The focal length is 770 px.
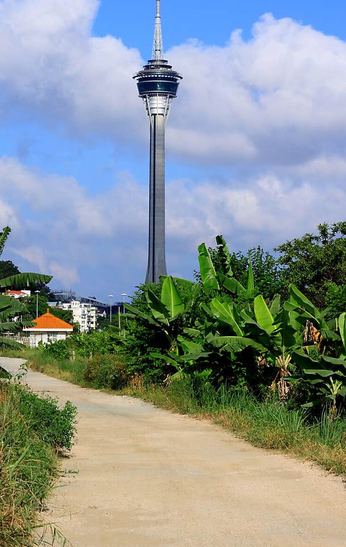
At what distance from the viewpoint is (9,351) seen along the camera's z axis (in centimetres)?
4983

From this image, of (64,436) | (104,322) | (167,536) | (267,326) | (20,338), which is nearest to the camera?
(167,536)

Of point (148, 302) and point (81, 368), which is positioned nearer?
point (148, 302)

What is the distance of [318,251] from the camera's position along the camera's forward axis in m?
31.6

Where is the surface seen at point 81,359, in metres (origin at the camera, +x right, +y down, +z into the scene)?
(-3.70, 3.46, 31.19)

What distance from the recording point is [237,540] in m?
6.80

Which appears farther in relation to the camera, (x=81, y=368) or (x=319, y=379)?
(x=81, y=368)

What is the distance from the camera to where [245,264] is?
20276 mm

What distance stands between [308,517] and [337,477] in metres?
1.77

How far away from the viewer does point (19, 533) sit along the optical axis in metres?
5.32

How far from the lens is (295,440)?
11.1 metres

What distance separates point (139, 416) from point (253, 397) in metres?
2.53

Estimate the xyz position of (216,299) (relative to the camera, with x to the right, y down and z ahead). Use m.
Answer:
(0.88, 0.52, 15.57)

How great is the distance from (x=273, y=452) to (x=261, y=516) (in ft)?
11.4

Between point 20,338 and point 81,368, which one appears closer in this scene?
point 81,368

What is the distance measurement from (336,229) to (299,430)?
857 inches

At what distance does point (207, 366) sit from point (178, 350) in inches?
118

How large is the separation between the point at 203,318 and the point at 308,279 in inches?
511

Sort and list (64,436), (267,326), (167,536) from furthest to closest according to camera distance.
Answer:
(267,326)
(64,436)
(167,536)

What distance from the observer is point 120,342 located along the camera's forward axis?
25761mm

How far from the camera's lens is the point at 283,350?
550 inches

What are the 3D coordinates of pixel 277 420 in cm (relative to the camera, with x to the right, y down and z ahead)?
(165, 232, 1227)

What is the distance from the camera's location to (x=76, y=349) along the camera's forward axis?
34.8 metres
